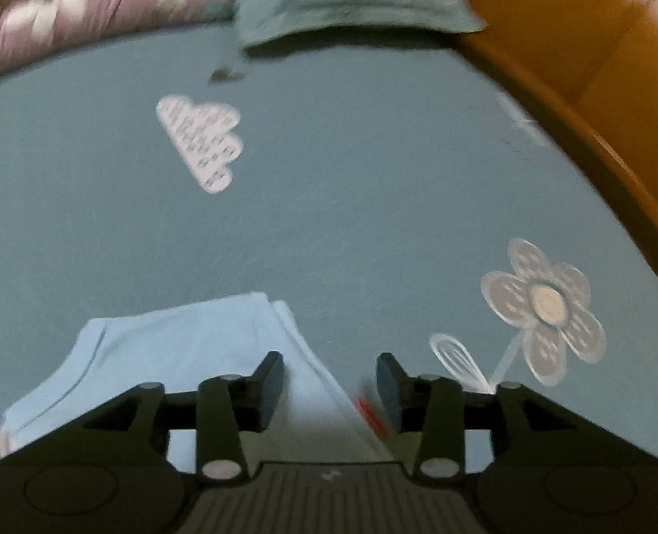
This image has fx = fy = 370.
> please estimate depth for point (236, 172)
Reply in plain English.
285 mm or so.
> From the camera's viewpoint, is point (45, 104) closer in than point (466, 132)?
Yep.
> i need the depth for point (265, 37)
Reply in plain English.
About 375 mm from the camera.
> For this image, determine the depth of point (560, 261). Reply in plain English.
I'd estimate 345 mm.
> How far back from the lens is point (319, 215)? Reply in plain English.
I'd estimate 284 mm.
